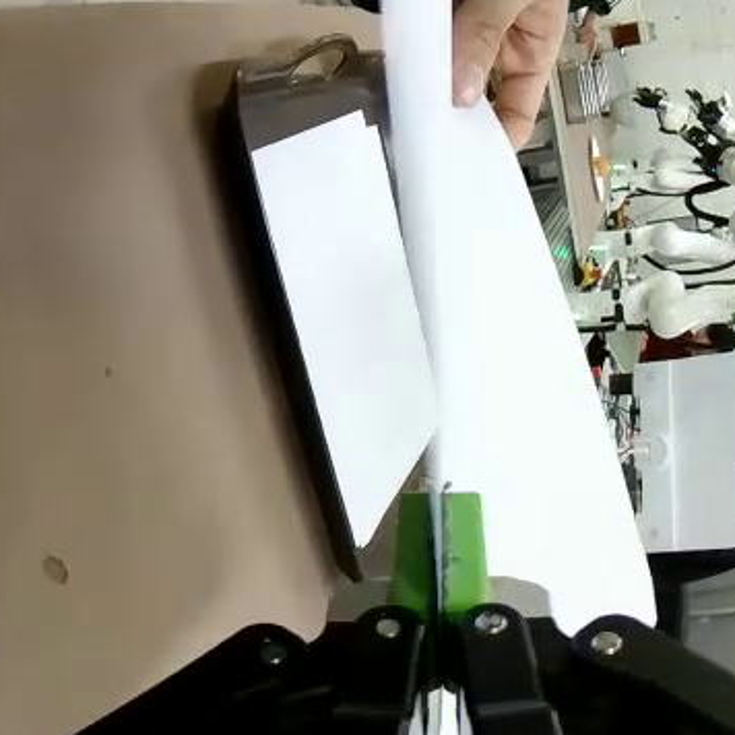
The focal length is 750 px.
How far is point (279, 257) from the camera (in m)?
0.48
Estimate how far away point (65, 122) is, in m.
0.32
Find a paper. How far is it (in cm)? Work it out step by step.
Pixel: (327, 197)
Edge pixels: (312, 131), (393, 497)
Size in pixels = √((393 − 312)² + (497 − 131)²) = 375 px
Real size ≈ 30.4 cm
Distance = focal length × real size ÷ size in pixels = 750 × 30.4 ÷ 375 = 60.8 cm
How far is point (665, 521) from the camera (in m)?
2.10
